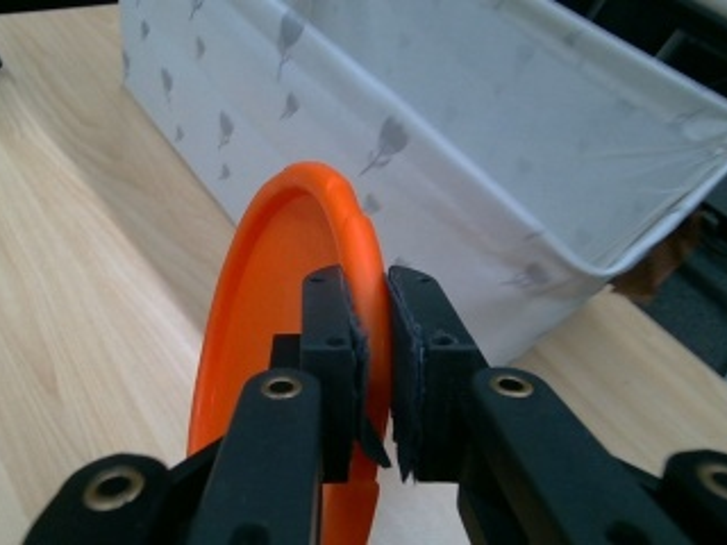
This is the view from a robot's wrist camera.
Distance from camera to the spot at (650, 443) minus distance to the spot at (287, 421): what is it?
34.6 centimeters
Distance from camera to the white bin near (478, 126) minus distance to the spot at (341, 344): what is it?
45.0 centimeters
Distance from camera to the spot at (669, 357) minus distance to the spot at (162, 412): what is it?
16.6 centimeters
Where along the depth axis is the spot at (3, 409), counting from the camera?
28.2 centimeters
